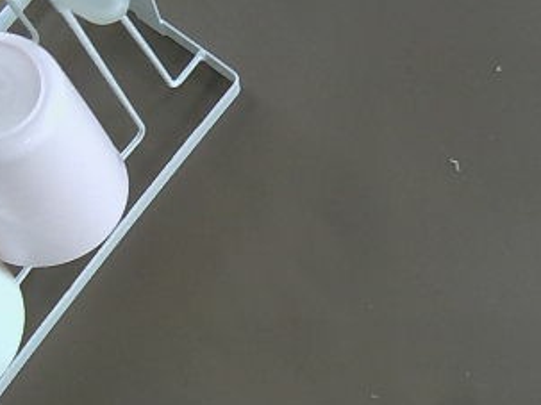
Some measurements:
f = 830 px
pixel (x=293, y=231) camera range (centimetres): 45.8
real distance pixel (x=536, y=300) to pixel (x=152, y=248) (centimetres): 21.2
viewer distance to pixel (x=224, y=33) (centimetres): 48.8
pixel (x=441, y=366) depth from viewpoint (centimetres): 43.7
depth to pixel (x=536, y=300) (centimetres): 44.6
